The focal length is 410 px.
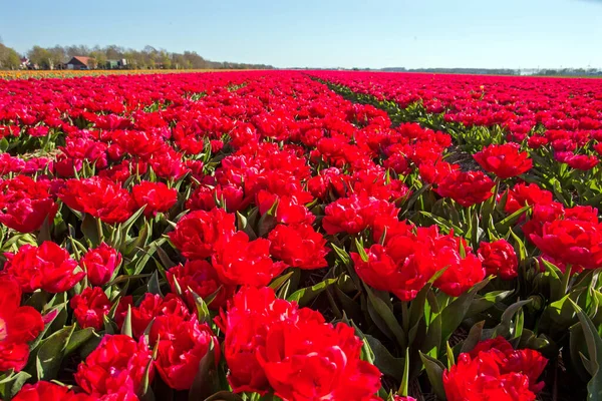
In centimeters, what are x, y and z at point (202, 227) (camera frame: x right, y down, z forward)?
(-36, 10, 150)

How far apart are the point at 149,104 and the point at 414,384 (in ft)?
28.5

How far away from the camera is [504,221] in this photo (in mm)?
2322

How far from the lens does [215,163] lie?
3.83 metres

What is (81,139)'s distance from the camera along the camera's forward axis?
316 cm

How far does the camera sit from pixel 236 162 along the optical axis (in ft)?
8.43

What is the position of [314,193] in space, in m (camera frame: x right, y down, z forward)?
(0.08, -0.04, 2.44)

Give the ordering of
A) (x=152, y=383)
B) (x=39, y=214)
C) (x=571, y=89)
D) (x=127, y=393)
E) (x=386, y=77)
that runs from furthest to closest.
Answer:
(x=386, y=77) → (x=571, y=89) → (x=39, y=214) → (x=152, y=383) → (x=127, y=393)

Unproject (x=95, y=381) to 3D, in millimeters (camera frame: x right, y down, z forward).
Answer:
(-444, 392, 885)

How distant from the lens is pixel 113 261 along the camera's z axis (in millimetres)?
1548

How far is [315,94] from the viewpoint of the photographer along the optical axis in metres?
11.4

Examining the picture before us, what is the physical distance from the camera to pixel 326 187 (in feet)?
8.23

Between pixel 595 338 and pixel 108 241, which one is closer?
pixel 595 338

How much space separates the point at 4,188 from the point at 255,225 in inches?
64.4

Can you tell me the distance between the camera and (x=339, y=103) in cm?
771

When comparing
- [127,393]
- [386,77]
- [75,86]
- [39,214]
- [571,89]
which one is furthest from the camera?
[386,77]

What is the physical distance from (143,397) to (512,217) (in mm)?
2070

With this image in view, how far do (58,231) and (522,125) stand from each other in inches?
212

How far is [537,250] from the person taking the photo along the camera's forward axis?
2.11 meters

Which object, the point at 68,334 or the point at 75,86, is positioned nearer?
the point at 68,334

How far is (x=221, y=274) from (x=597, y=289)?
1540 mm

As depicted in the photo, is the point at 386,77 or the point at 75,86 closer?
the point at 75,86

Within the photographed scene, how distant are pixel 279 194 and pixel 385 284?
34.9 inches
